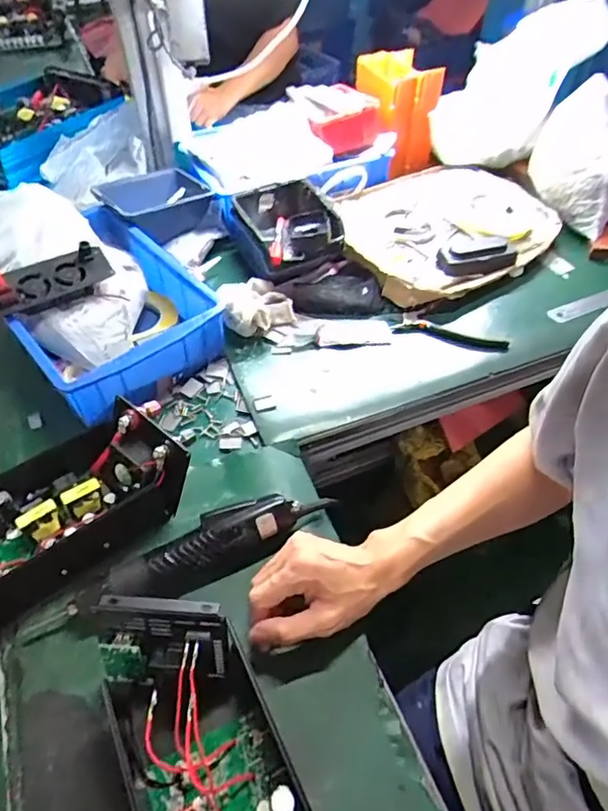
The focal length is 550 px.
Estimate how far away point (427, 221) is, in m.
0.787
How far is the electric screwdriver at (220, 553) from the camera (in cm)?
50.6
